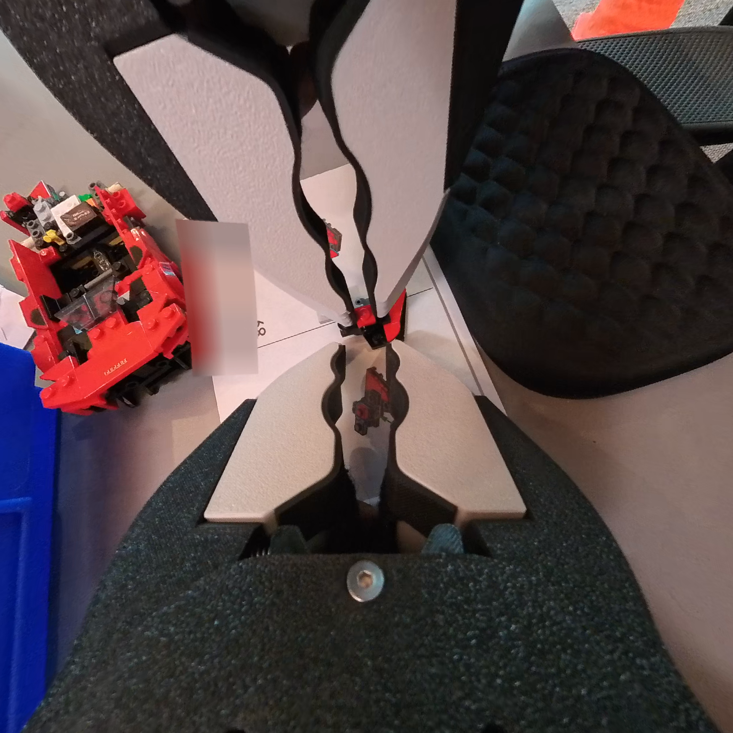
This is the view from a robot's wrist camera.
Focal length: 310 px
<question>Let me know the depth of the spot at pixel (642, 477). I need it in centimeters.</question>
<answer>12.3</answer>
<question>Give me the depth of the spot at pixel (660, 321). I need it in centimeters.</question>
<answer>12.2</answer>
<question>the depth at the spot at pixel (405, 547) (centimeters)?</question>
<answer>12.4</answer>
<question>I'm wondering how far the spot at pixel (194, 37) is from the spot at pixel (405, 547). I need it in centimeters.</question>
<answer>15.6</answer>
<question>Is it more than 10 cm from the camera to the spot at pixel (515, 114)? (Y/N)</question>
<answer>Y.</answer>
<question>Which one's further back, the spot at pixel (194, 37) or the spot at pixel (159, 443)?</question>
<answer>spot at pixel (159, 443)</answer>
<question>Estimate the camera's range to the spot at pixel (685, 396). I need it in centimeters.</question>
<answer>13.0</answer>
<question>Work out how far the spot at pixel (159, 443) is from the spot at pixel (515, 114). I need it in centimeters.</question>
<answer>24.0</answer>
